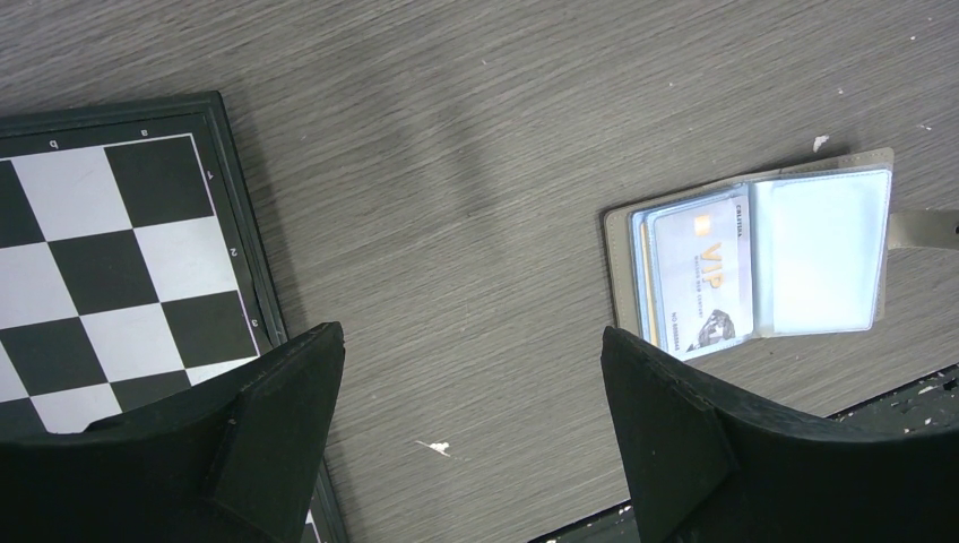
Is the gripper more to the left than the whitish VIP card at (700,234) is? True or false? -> True
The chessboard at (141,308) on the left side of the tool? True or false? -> True
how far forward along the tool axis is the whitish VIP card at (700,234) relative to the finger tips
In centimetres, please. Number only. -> 10.3
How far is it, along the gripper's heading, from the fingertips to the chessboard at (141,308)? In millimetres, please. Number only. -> 50
